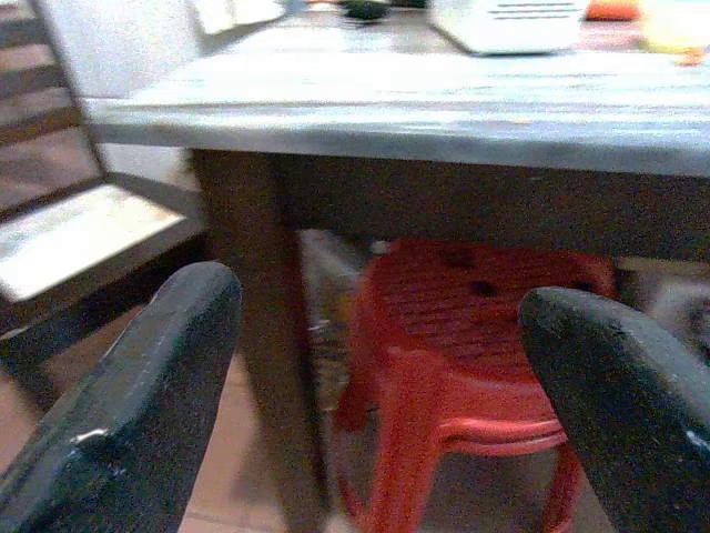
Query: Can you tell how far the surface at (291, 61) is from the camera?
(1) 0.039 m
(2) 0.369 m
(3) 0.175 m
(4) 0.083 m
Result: 2
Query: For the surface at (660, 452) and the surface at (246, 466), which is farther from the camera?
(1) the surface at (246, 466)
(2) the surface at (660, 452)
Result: 1
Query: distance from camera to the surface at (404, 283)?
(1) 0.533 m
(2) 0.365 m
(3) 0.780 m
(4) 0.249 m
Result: 1
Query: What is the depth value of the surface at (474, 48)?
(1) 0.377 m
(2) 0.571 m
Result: 1
